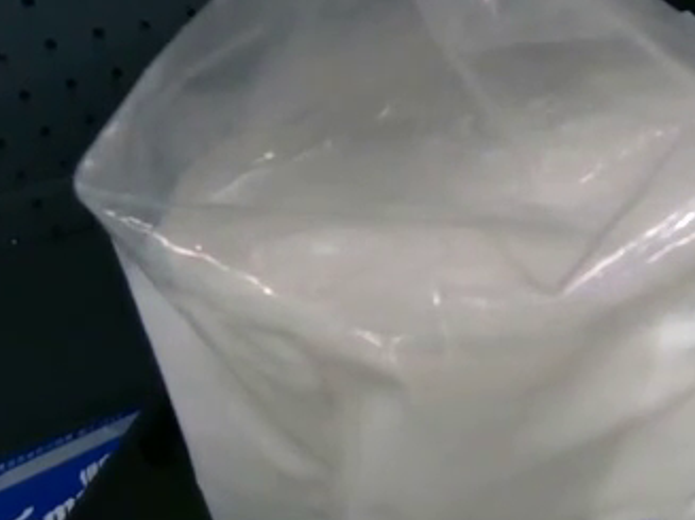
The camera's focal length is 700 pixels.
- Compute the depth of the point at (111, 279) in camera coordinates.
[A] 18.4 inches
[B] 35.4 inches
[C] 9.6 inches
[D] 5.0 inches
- [A]
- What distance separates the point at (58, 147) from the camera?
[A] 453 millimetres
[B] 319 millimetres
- [A]
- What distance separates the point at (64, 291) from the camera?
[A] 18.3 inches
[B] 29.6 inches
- [A]
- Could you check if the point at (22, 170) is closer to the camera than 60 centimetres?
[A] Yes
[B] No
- [A]
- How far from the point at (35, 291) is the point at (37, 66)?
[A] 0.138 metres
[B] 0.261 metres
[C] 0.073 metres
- [A]
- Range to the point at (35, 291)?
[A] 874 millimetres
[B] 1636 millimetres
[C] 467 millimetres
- [C]
